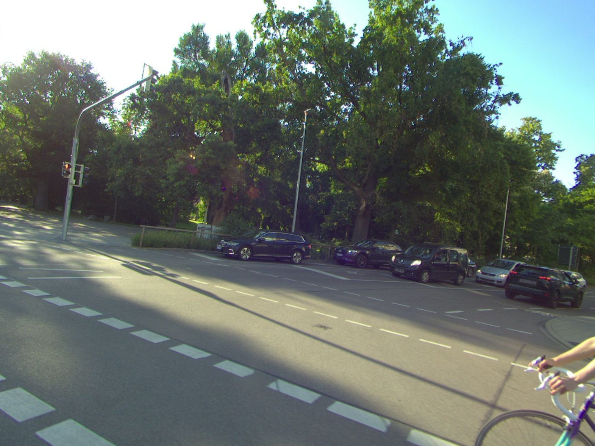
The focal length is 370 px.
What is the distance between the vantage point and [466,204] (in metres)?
33.2

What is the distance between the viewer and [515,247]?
43.9 metres

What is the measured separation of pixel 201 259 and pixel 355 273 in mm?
6777

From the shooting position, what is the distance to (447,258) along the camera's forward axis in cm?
1795

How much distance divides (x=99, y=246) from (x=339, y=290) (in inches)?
402

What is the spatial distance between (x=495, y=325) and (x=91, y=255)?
11652 millimetres

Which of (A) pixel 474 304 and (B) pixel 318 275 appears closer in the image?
(A) pixel 474 304

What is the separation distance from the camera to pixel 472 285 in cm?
1998

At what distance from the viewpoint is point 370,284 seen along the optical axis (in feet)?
44.7

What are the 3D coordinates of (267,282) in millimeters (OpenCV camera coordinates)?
(-867, 1667, 10820)

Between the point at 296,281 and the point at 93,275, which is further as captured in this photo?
the point at 296,281

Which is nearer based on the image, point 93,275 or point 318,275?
point 93,275

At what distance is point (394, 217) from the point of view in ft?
86.5

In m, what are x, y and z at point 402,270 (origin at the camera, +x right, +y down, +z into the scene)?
(4.73, 2.06, 17.05)

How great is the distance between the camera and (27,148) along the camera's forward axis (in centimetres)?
4086

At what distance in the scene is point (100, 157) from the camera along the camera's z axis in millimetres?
36542

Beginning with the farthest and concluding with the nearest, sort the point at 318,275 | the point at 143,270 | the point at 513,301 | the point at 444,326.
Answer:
the point at 513,301 → the point at 318,275 → the point at 143,270 → the point at 444,326

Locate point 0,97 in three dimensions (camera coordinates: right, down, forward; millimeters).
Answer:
(-31993, -13058, 39226)

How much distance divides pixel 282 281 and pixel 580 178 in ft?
227

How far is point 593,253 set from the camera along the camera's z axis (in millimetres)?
44870

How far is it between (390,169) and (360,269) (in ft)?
34.4

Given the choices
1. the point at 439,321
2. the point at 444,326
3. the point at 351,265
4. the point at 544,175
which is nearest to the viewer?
the point at 444,326

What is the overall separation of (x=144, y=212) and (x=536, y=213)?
164 ft
